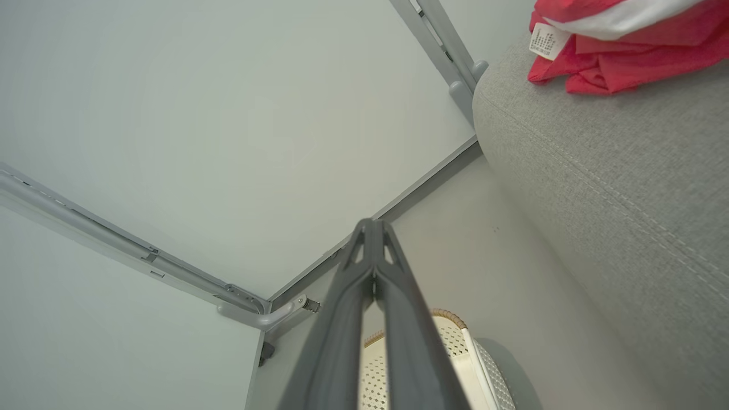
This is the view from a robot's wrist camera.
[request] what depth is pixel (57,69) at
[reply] I'd estimate 56.7 centimetres.
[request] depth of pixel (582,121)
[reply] Approximately 23.1 centimetres.
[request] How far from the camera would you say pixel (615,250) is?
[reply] Approximately 19.8 centimetres.
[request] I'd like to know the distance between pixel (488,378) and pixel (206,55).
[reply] Around 77.7 centimetres.
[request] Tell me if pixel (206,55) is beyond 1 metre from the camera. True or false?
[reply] False
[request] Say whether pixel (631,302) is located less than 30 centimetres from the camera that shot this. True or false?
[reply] True
